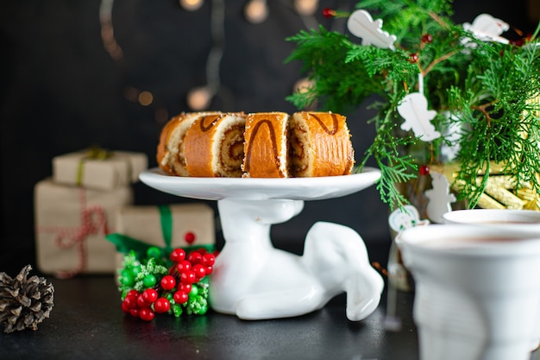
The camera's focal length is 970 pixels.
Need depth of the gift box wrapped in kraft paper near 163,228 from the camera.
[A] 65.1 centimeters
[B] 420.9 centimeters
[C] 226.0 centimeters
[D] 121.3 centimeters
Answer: [D] 121.3 centimeters
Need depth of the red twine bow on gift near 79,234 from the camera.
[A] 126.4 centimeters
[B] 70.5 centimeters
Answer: [A] 126.4 centimeters
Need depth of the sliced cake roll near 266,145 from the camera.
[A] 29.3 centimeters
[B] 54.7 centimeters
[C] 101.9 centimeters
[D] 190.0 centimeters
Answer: [C] 101.9 centimeters
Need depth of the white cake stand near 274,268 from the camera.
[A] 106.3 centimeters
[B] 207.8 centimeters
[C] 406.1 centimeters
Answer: [A] 106.3 centimeters
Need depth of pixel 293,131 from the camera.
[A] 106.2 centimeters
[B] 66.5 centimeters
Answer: [A] 106.2 centimeters
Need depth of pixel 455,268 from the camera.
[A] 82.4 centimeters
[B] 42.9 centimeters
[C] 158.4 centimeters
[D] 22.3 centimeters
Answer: [A] 82.4 centimeters
